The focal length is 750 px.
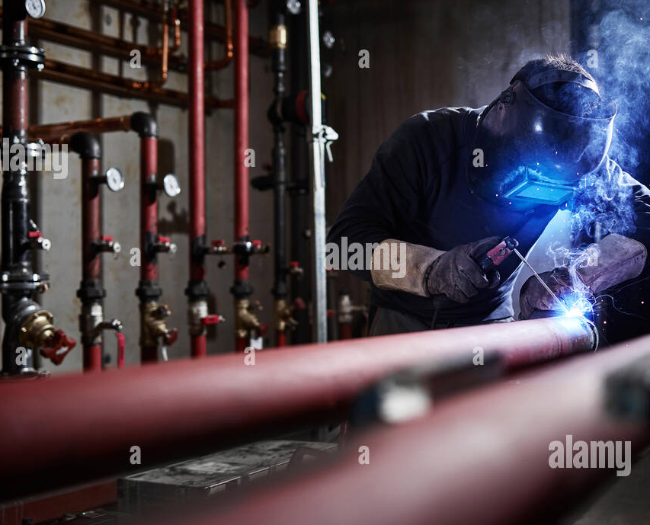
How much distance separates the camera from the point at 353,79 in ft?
11.4

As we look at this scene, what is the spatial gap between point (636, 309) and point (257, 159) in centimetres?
250

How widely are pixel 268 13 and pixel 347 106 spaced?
0.77 meters

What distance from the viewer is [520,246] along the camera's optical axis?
1565 mm

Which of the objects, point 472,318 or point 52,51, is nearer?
point 472,318

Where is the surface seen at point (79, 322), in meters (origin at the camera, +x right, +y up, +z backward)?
(-0.94, -0.23, -2.92)

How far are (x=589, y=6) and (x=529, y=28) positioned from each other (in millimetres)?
362

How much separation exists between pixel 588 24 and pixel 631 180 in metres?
0.94

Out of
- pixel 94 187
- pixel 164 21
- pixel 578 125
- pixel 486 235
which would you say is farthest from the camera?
pixel 164 21

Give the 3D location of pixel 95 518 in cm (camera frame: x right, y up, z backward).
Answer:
(-66, -74, -216)

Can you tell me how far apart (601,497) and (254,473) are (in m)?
1.31

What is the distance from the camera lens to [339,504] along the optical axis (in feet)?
1.06

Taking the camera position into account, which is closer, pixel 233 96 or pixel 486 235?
pixel 486 235

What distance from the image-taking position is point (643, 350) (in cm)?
70

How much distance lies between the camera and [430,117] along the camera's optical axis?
1674mm

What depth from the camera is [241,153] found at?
3461 mm

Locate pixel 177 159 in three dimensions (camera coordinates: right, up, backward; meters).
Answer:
(-0.71, 0.49, -3.66)

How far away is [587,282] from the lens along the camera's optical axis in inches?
60.0

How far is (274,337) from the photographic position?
376 centimetres

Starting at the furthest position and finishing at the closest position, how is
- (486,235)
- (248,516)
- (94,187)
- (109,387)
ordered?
(94,187) → (486,235) → (109,387) → (248,516)

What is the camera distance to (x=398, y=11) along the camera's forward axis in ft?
11.6

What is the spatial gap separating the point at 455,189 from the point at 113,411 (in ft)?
4.08

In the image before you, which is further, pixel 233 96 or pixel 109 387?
pixel 233 96
